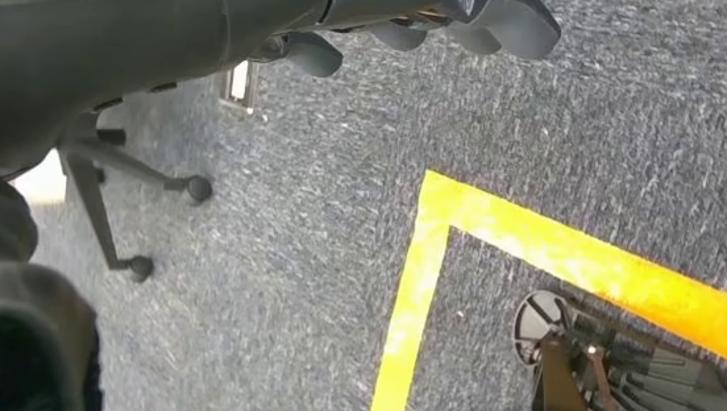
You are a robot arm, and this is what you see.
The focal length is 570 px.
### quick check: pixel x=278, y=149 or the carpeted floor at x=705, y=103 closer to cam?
carpeted floor at x=705, y=103

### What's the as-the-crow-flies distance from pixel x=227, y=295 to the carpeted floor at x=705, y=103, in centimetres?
98.8

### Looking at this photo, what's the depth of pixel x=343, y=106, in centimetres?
93.0

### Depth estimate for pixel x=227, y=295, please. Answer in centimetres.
124.2

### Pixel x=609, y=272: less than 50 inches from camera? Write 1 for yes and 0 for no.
1

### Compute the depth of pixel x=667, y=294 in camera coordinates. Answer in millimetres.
587

